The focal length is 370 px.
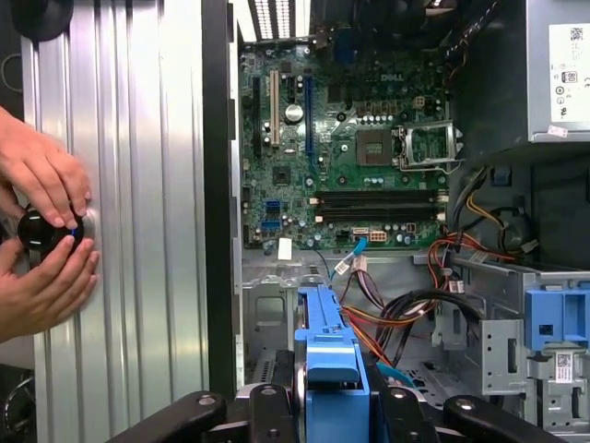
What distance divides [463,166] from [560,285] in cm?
18.4

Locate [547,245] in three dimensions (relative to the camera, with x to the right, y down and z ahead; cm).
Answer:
(28.7, 2.3, 41.0)

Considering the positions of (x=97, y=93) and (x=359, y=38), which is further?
(x=97, y=93)

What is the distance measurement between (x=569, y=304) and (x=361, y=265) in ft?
0.66

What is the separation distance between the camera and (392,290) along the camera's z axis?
0.45 m

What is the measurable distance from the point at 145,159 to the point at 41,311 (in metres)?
0.21

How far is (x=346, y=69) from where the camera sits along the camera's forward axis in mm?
431

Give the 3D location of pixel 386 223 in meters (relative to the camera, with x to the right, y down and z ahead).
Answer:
(0.108, -0.003, 0.429)

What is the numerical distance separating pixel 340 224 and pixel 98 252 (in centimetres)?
30.3

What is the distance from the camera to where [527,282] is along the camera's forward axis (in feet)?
0.95

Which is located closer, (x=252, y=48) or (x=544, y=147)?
(x=544, y=147)

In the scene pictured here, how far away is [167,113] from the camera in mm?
451

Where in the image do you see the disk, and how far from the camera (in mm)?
(331,355), 123 mm

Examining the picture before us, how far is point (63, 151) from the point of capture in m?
0.44

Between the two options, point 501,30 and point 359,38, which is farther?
point 359,38

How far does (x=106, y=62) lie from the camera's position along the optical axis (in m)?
0.45

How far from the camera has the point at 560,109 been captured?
28.9 cm

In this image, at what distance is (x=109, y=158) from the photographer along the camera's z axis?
45.2 cm
